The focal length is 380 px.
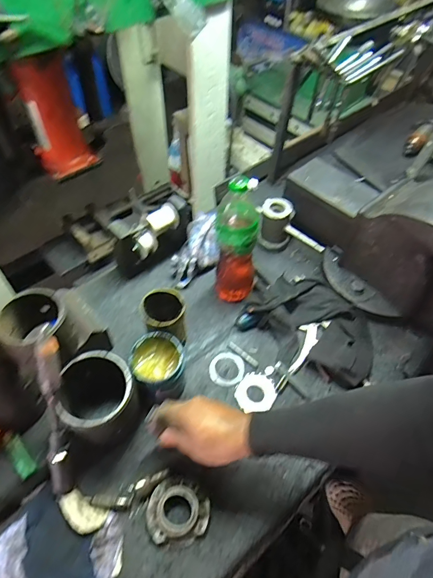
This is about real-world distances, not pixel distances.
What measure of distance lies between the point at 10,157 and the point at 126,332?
0.448 meters

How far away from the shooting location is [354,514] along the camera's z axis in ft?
4.039

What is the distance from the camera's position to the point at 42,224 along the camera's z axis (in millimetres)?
2335

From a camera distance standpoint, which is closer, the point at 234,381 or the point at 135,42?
the point at 234,381

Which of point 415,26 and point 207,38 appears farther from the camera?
point 415,26

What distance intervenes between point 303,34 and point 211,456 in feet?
5.603

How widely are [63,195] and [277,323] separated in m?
1.932

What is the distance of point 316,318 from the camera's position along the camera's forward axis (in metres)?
0.753

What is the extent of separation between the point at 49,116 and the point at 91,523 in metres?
0.758

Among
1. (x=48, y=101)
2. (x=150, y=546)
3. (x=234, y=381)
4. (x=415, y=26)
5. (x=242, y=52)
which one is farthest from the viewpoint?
(x=242, y=52)

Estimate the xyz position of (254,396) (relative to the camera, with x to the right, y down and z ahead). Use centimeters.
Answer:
(6.8, 19.2, 68.1)

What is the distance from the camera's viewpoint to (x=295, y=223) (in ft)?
2.936

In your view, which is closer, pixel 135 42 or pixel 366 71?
pixel 366 71

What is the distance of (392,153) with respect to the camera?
112.0 cm

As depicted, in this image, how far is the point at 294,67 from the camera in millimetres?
758

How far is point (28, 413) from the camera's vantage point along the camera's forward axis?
0.615m

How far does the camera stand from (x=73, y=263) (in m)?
1.025

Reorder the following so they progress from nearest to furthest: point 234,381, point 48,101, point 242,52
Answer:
point 234,381, point 48,101, point 242,52

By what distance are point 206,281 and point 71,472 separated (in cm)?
42.6

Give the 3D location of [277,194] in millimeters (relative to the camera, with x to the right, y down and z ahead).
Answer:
(164, -253, 1015)

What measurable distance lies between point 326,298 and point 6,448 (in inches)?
24.50

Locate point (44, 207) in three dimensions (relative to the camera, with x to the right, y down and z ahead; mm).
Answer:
(-1026, -485, 2258)

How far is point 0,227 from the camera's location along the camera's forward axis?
2270mm
